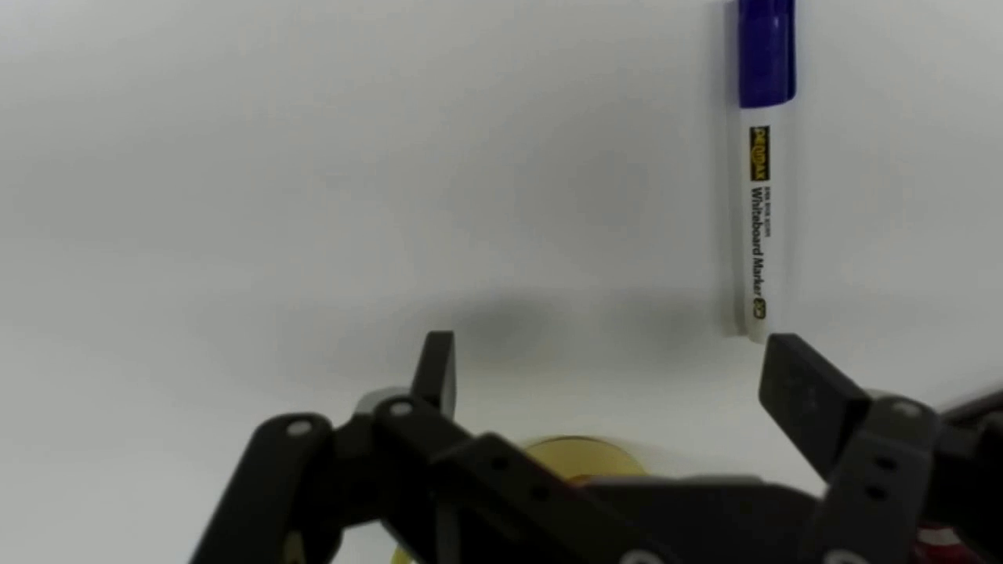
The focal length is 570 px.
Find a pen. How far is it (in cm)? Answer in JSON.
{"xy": [768, 84], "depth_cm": 20.3}
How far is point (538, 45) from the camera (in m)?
0.21
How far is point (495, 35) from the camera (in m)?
0.21
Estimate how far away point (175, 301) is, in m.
0.25
